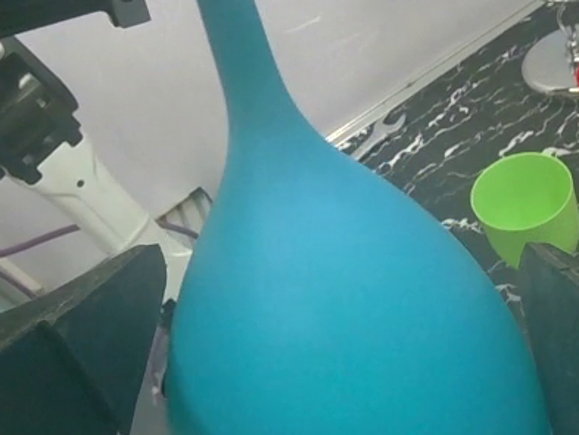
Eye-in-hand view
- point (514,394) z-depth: 105 mm
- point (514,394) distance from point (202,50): 845 mm
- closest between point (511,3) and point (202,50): point (202,50)
